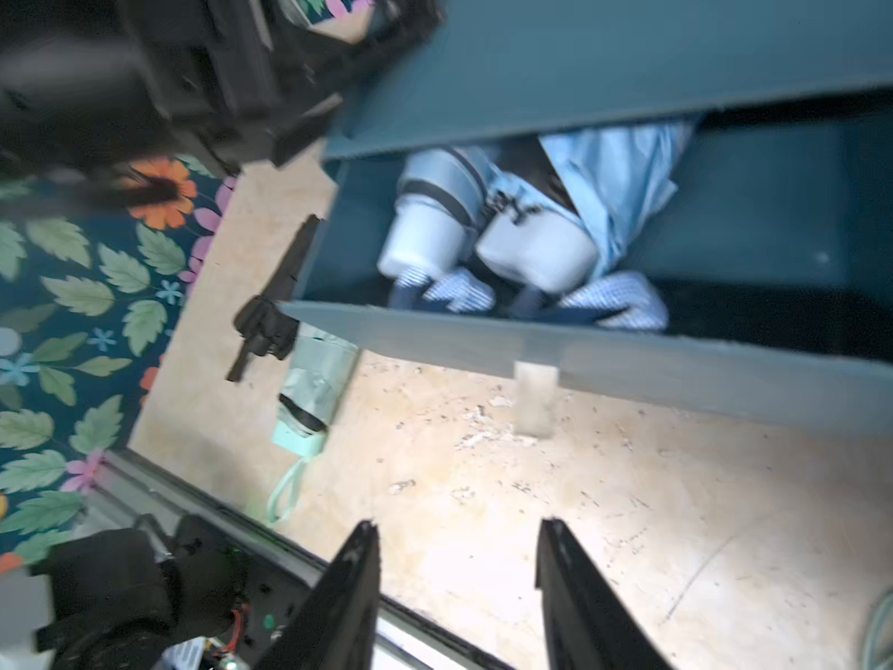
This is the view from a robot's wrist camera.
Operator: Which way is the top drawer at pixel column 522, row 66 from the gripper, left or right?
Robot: right
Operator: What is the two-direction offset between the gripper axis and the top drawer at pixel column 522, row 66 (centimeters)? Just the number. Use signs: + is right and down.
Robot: (2.4, -10.5)
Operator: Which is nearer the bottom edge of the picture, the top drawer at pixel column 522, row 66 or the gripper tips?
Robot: the gripper tips
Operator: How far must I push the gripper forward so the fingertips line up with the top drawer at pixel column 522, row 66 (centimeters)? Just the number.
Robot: 8.4
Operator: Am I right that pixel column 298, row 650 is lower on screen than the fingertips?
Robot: yes
